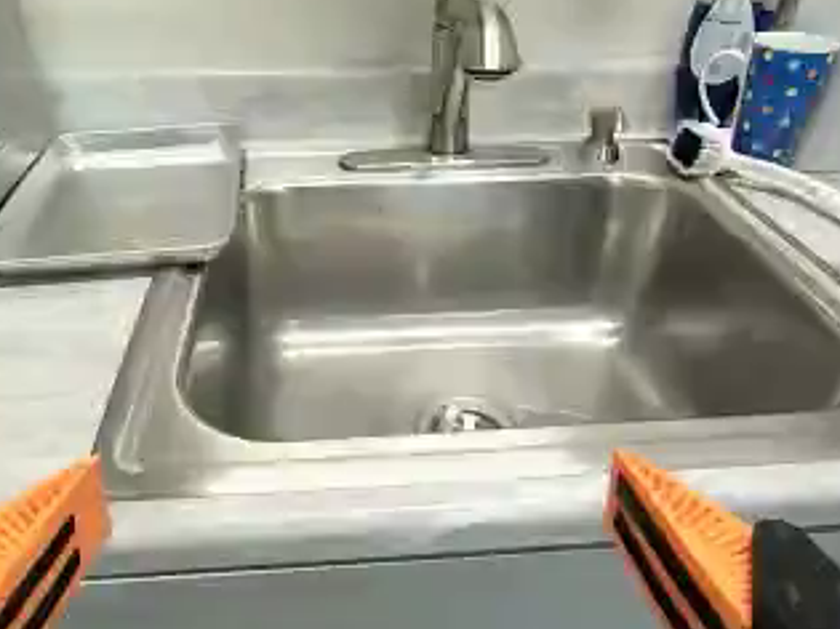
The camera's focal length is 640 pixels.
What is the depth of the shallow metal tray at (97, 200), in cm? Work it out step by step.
Real size ≈ 23.7 cm
Opposite edges: (4, 205), (238, 194)
Size in the image = √((238 - 4)² + (205 - 194)²) = 234 px
Distance = focal length × real size / size in the image = 640 × 23.7 / 234 = 64.8 cm
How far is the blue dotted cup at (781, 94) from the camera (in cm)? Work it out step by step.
Real size ≈ 7.5 cm
Opposite edges: (746, 85), (816, 103)
Size in the image = √((816 - 746)² + (103 - 85)²) = 72 px
Distance = focal length × real size / size in the image = 640 × 7.5 / 72 = 66.7 cm
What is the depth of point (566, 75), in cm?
81.9
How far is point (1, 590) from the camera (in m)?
0.129
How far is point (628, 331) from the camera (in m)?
0.804
